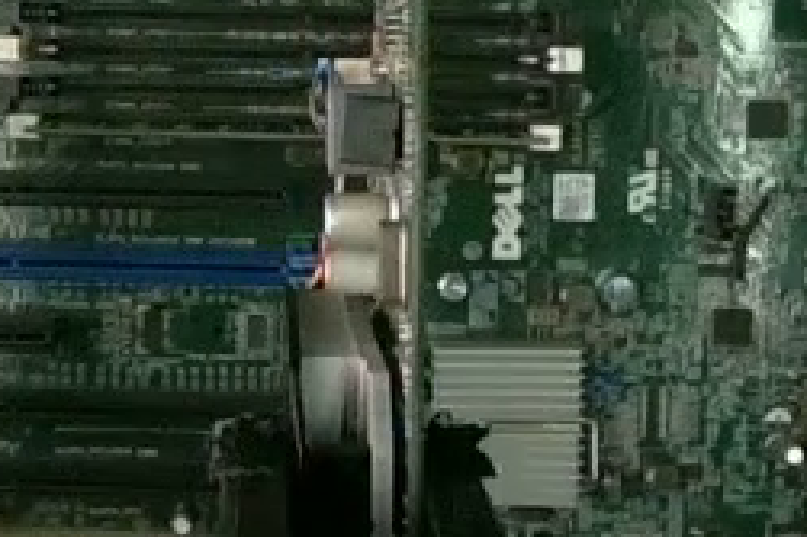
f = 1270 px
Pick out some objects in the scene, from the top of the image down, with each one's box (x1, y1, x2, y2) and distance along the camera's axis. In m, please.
1. black RAM slot: [23, 26, 370, 71], 0.350 m
2. black RAM slot: [16, 64, 312, 109], 0.351 m
3. black RAM slot: [16, 87, 309, 129], 0.349 m

